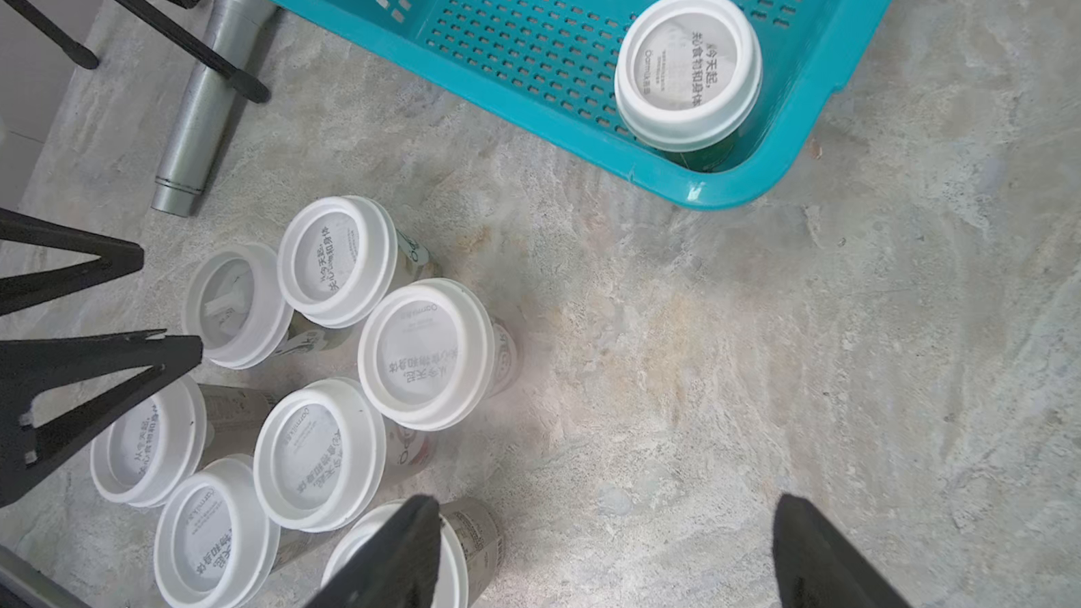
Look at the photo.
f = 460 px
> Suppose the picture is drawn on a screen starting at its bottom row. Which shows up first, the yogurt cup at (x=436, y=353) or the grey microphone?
The yogurt cup.
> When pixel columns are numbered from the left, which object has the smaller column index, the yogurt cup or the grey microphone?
The grey microphone.
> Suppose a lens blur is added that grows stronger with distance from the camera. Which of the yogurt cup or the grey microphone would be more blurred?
The grey microphone.
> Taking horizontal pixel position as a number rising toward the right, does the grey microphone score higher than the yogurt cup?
No.
